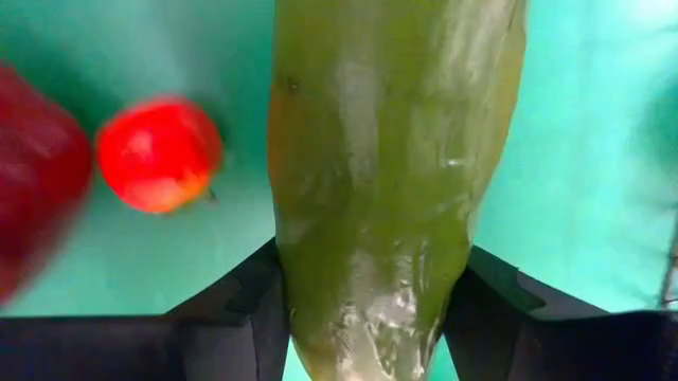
The physical width of the small red fruit near (159, 142) comes out to 32 mm.
